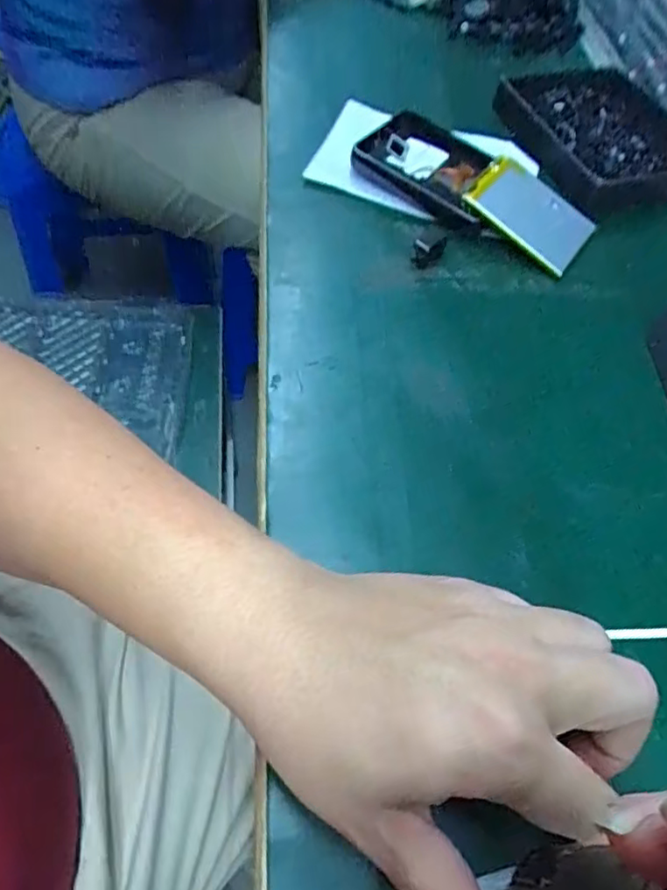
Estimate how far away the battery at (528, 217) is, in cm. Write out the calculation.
Endpoints: (480, 173), (579, 252)
Physical span ≈ 8.4 cm
Span in the image = √((579 − 480)² + (252 − 173)²) = 127 px
Focal length ≈ 590 px
Distance from the camera = focal length × physical span ÷ span in the image = 590 × 8.4 ÷ 127 = 39.0 cm
